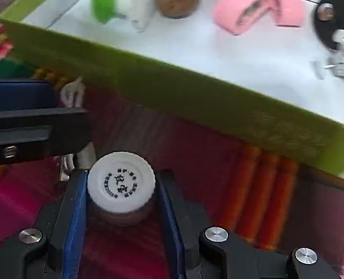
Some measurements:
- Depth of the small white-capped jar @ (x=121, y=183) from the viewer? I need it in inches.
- Looks like 4.6 inches.
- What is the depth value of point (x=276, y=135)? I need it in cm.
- Roughly 12.5 centimeters.
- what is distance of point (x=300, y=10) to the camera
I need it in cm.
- It's roughly 16.8 centimeters from the lens.
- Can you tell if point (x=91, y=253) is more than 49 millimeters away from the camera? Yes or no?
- yes
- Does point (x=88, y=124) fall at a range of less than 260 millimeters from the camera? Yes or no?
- yes
